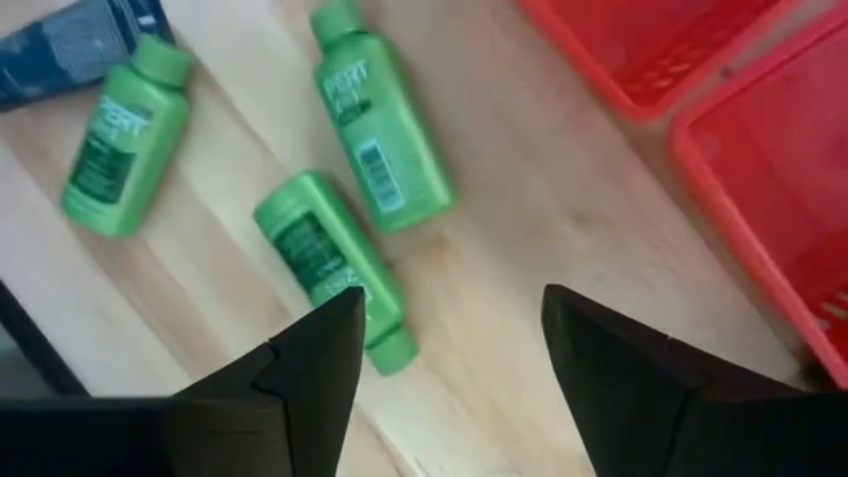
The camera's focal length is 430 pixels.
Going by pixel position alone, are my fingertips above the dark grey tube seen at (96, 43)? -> No.
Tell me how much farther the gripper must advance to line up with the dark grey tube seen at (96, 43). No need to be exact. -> 13 cm.
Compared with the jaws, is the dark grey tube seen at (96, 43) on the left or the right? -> For the dark grey tube seen at (96, 43), it's left.
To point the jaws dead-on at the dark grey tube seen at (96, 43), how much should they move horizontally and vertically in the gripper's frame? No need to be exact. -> Aligning the claw with the dark grey tube seen at (96, 43) in the end effector's frame takes 17 cm to the left and 7 cm up.
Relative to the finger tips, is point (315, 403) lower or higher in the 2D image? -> In the 2D image, point (315, 403) appears lower than the finger tips.
